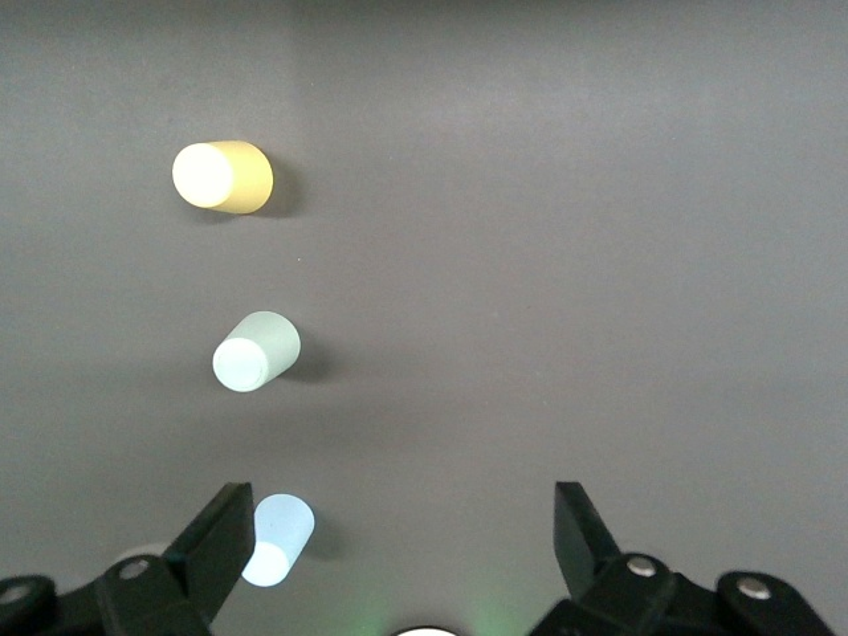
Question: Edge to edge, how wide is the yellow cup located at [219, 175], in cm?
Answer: About 6.3 centimetres.

